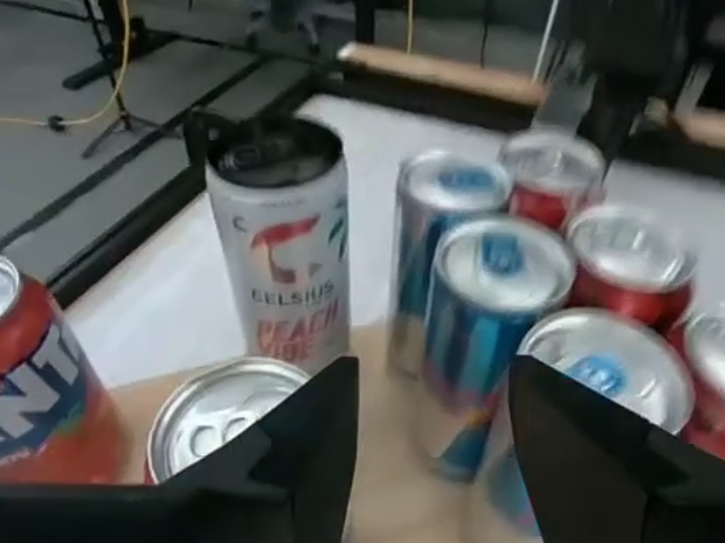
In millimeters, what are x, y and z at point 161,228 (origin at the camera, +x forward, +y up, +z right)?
(494, 39, -183)

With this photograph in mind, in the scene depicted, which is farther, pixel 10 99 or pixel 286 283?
pixel 10 99

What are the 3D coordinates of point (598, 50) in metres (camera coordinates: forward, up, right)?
(0.519, 0.217, 0.232)

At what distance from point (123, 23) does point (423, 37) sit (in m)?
1.444

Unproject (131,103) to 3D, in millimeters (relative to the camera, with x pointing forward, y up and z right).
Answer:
(2458, 759, -1042)

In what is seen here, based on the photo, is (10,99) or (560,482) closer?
(560,482)

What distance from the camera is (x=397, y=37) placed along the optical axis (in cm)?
252.6

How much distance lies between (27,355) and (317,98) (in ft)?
1.817

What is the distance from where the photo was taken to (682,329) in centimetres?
19.3

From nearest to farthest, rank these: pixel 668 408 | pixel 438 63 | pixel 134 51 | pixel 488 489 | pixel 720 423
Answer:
pixel 668 408
pixel 720 423
pixel 488 489
pixel 438 63
pixel 134 51

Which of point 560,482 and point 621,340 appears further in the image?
point 621,340

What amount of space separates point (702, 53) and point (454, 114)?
40.3 cm

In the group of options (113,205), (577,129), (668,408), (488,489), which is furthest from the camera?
(113,205)

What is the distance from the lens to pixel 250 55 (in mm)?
2847

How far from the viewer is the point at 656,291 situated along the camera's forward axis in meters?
0.207

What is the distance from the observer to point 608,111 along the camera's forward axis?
55.9cm

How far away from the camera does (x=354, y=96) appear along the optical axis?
68.5cm

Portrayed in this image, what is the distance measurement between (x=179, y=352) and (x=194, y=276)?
8.1 cm

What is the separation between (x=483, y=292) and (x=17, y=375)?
0.566ft

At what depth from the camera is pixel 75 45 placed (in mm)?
2915

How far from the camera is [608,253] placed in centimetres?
22.1

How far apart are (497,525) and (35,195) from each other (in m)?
2.155

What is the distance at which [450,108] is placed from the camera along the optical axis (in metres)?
0.655
